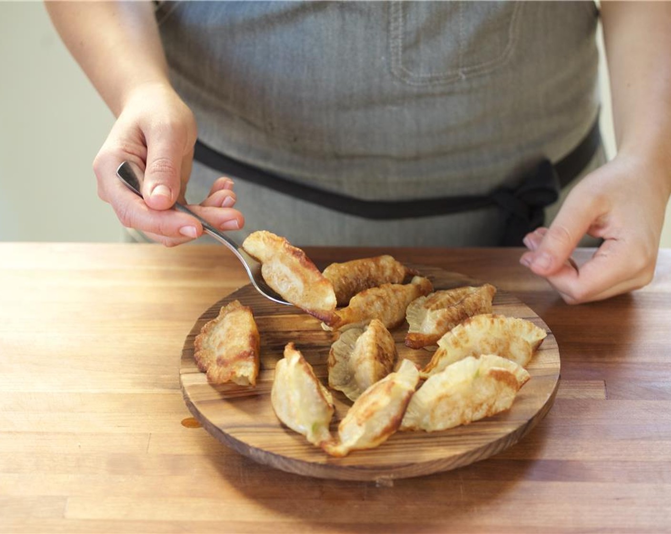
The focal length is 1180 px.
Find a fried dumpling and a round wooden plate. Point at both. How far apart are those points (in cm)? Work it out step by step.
Fried dumpling: pixel (465, 394), depth: about 79.7 cm
Round wooden plate: pixel (394, 453), depth: about 78.0 cm
Gap in the image plane: about 6.1 cm
Depth gap = 79.7 - 78.0 = 1.7 cm
Distance = sqrt(gap in the image plane^2 + depth gap^2) = sqrt(6.1^2 + 1.7^2) = 6.3 cm
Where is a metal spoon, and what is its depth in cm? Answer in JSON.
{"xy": [238, 250], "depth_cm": 94.2}
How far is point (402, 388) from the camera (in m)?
0.784
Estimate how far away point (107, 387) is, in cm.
90.2
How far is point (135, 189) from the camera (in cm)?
92.5
